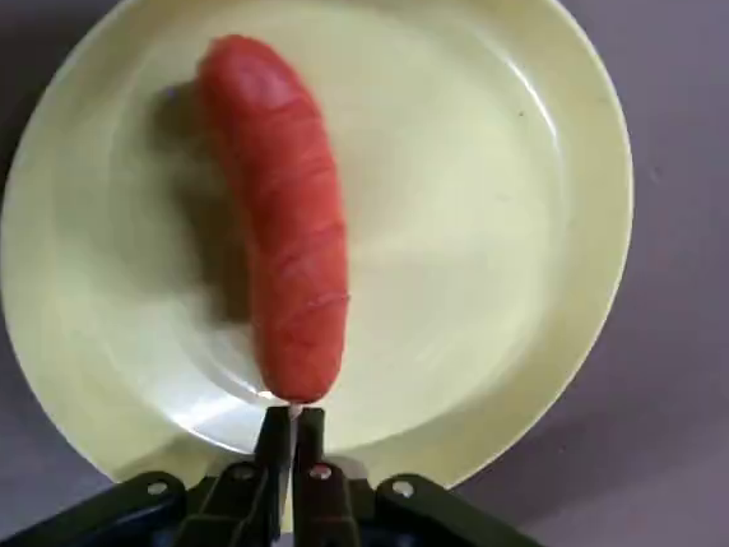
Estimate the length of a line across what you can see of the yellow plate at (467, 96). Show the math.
True size ~ 17.9 cm
Opposite edges: (1, 223), (630, 223)
Size in pixels = 630 - 1 = 629 px
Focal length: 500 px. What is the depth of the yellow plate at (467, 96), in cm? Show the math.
Distance from the camera = focal length * true size / size in pixels = 500 * 17.9 / 629 = 14.2 cm
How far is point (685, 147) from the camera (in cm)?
17.5
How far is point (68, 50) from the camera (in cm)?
12.0
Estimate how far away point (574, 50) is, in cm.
13.4
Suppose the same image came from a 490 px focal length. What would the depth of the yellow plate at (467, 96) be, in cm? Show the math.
Distance from the camera = focal length * true size / size in pixels = 490 * 17.9 / 629 = 13.9 cm
